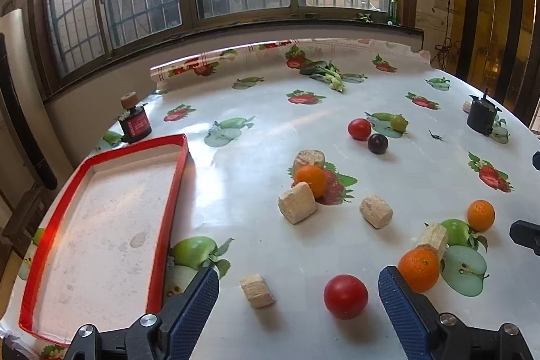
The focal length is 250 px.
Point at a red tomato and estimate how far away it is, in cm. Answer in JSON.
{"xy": [346, 296], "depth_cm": 15.7}
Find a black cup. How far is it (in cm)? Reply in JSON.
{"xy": [482, 118], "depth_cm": 35.2}
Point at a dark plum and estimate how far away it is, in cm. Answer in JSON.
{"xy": [378, 143], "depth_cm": 30.5}
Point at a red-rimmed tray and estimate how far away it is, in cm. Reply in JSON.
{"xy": [118, 228], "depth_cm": 23.2}
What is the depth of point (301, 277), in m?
0.196
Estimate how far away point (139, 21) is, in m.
1.041
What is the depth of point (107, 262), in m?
0.199
